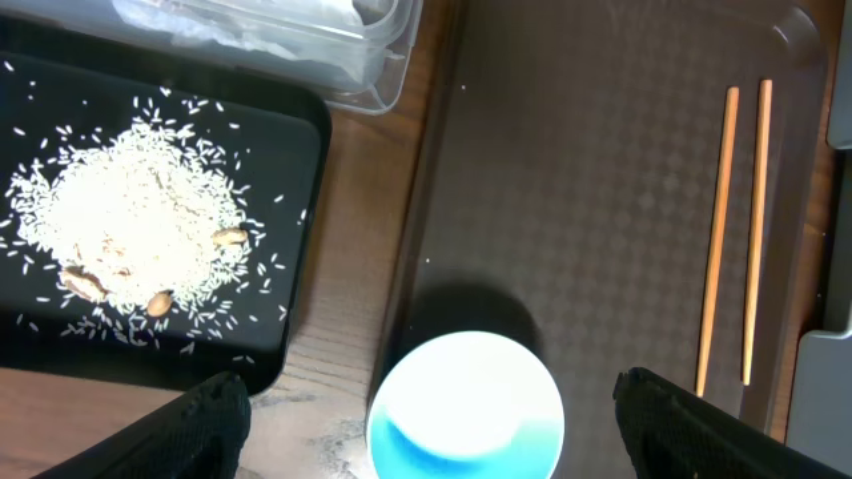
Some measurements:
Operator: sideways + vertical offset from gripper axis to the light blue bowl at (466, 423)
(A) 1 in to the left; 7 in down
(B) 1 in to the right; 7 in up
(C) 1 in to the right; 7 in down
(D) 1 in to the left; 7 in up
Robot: (C)
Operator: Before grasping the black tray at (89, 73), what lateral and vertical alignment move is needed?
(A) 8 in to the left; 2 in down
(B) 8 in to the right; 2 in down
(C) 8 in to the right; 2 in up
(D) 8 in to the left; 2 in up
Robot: (D)
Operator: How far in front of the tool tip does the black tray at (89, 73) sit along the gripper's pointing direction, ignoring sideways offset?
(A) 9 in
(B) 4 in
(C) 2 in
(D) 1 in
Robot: (A)
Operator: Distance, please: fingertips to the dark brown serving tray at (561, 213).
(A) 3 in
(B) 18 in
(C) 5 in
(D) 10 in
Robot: (D)
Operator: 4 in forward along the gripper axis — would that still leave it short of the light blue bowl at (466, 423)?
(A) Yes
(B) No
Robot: (A)
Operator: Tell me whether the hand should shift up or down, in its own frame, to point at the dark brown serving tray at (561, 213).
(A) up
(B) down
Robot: (B)
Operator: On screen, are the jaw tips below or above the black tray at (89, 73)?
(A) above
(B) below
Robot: (B)
